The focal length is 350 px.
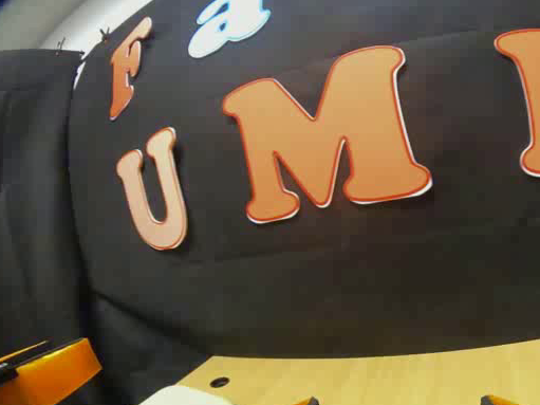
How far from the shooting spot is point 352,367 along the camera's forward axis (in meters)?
0.614

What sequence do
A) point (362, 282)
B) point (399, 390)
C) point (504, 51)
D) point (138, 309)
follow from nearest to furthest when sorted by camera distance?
point (504, 51)
point (399, 390)
point (362, 282)
point (138, 309)

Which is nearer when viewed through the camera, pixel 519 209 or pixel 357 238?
pixel 519 209

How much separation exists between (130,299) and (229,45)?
32.50 inches

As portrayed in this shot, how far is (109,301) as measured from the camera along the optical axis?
38.84 inches

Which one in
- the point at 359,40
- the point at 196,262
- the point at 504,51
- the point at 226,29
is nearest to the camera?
the point at 504,51

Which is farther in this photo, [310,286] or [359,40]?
[310,286]

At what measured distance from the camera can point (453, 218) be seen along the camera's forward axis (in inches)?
19.35

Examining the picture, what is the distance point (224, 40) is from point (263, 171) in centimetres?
35.9

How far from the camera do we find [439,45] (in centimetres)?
46.2

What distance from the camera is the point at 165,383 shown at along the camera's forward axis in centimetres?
91.0

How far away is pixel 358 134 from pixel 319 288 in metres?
0.337

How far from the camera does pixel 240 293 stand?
0.745 metres

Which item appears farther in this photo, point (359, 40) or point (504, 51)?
point (359, 40)

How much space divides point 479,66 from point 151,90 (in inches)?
28.82

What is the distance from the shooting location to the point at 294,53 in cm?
59.6

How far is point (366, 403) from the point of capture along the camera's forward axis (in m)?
0.471

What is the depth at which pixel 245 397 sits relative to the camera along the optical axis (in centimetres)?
62.4

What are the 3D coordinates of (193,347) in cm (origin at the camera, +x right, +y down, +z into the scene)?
(-24.2, 43.2, 86.5)

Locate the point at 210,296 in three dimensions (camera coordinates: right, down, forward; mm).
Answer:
(-153, 244, 790)

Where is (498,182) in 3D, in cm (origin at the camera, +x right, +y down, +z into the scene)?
(35.0, -4.8, 44.6)

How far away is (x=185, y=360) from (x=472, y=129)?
97.8 cm

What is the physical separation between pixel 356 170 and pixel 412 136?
4.49 inches
